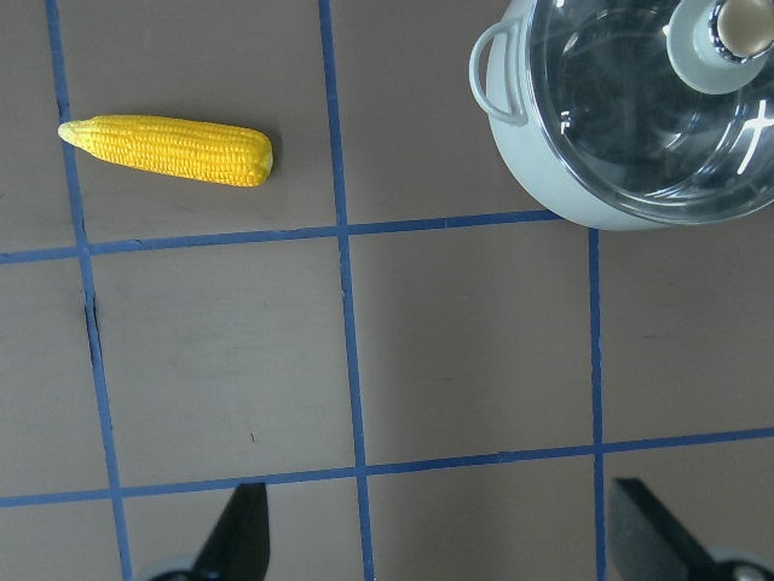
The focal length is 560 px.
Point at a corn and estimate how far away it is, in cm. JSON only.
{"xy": [208, 151], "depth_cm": 46.8}
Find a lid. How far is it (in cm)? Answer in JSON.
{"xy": [675, 151], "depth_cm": 48.5}
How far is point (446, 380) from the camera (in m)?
0.548
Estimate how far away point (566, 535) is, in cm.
57.4
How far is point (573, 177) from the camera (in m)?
0.400
